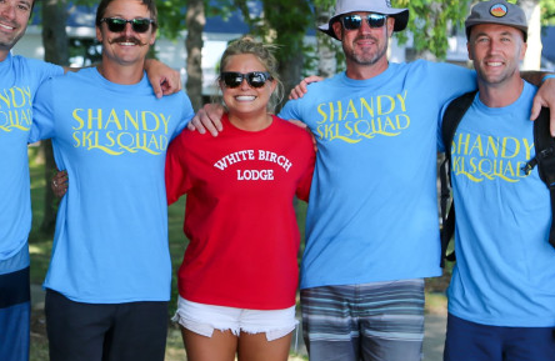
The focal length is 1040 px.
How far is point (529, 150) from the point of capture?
3.87m

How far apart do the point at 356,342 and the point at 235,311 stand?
0.55 meters

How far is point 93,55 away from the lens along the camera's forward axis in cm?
3527

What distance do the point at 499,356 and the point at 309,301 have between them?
790 millimetres

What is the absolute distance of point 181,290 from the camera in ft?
13.6

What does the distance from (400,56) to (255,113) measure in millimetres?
40304

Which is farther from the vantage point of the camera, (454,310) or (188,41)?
(188,41)

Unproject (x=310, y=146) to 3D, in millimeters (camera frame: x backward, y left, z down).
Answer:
(-4242, -135, -137)

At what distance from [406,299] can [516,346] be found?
1.56 ft

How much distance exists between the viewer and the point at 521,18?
400 cm

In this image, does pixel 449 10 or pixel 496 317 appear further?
pixel 449 10

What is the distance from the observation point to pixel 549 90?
3.92 m

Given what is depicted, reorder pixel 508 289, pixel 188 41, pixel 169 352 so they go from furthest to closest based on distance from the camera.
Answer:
pixel 188 41 → pixel 169 352 → pixel 508 289

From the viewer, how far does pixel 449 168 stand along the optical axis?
4.15m

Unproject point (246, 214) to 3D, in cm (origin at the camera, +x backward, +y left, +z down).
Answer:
(-402, 12, 13)

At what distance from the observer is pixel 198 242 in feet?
13.5

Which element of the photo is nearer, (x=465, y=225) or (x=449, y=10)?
(x=465, y=225)

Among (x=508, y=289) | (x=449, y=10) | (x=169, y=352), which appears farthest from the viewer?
(x=449, y=10)

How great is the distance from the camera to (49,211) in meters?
12.5

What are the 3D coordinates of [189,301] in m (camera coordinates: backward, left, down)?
(-4.09, 0.35, 0.48)

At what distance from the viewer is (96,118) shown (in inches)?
160

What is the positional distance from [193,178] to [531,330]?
142cm

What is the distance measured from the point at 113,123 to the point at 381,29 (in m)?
1.15
